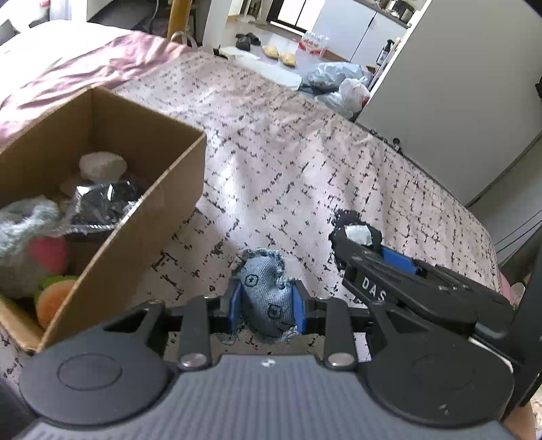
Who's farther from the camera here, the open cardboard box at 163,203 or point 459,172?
point 459,172
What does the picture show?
A black gripper is over a small bluish-grey item on a bed with a patterned cover, beside an open box of assorted items.
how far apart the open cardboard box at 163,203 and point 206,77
approximately 36.6 cm
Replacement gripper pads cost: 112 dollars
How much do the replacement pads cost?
The replacement gripper pads cost 112 dollars.
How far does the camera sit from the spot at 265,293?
approximately 13.2 cm
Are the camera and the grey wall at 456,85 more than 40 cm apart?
yes
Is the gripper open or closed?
Slightly open
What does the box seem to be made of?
Brown cardboard
